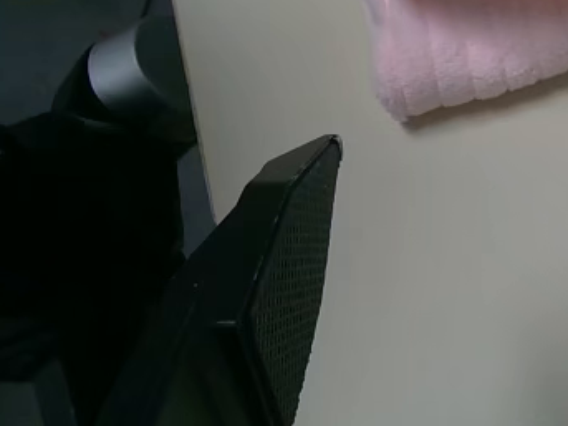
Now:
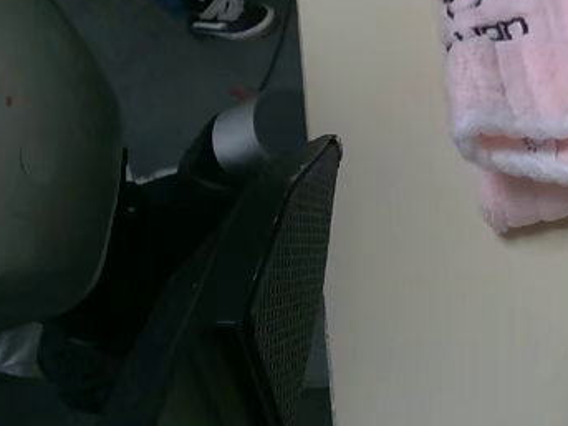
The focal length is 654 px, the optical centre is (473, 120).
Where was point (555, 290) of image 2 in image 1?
[469, 184]
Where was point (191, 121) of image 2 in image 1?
[61, 69]
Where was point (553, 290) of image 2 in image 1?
[467, 184]
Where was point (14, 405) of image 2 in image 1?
out of view
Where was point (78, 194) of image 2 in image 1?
out of view
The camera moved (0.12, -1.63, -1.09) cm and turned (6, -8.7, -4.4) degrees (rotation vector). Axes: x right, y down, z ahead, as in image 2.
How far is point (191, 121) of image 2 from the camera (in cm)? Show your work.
Match in image 1: (61, 69)
Lens distortion: small
Corrected for the turn = (61, 69) rotated by (-6, 8.7, 4.4) degrees = (192, 114)
Disparity in y = 114 - 121 = -7 px, too small to triangulate
Estimated depth: about 140.3 cm
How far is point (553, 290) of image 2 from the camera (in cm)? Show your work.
Match in image 1: (467, 184)
Lens distortion: small
Corrected for the turn = (467, 184) rotated by (-6, 8.7, 4.4) degrees = (560, 258)
Disparity in y = 258 - 290 = -32 px
Pixels from centre = 258 - 120 = 138 px
Depth = (focal length * move down - pixels from centre * move ahead) / disparity = (654 * (-1.63) - 138 * (-1.09)) / (-32) = (-1066.02 - (-150.42)) / (-32) = -915.6 / (-32) = 28.6 cm
